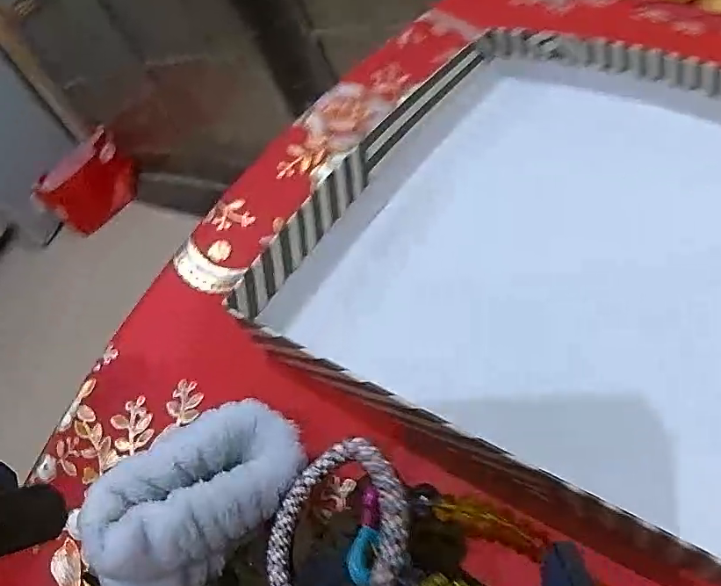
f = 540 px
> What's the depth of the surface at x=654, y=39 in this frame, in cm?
31.1 centimetres from the camera.
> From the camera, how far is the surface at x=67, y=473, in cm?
24.8 centimetres from the camera.
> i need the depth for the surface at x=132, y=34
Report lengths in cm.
141.0 centimetres.
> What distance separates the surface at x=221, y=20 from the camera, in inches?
Somewhere near 43.4 inches.
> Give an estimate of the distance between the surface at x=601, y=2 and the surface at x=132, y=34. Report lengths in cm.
147.4 centimetres
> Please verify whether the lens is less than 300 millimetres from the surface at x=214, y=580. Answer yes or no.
yes
